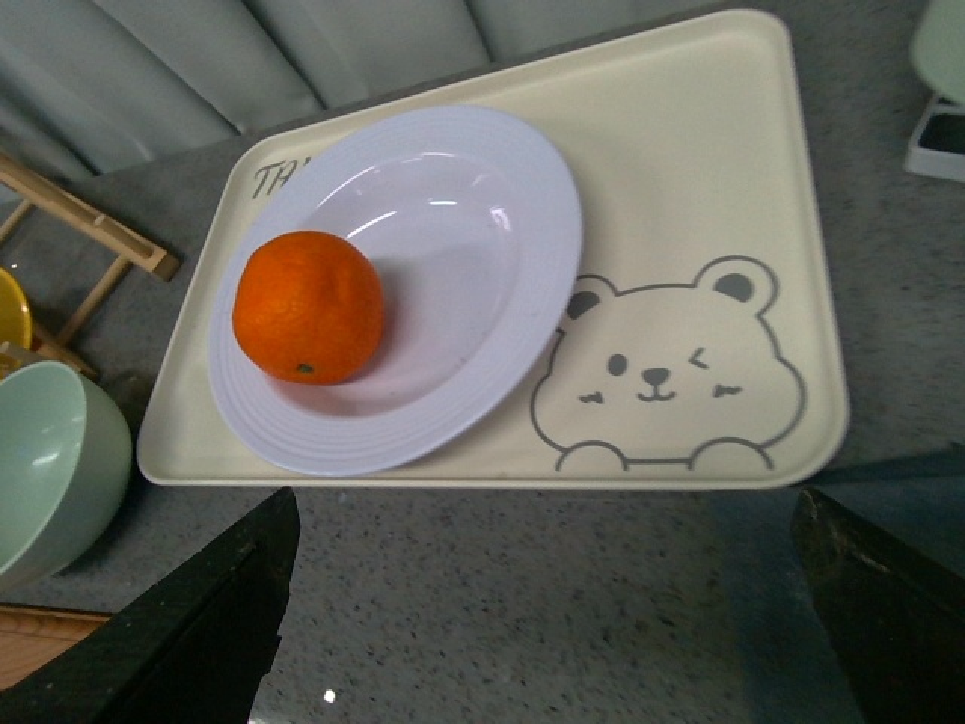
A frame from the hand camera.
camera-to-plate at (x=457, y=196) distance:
35.8cm
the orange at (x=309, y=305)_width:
7.2cm
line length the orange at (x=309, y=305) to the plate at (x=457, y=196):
12.6cm
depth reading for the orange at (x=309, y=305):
27.9cm
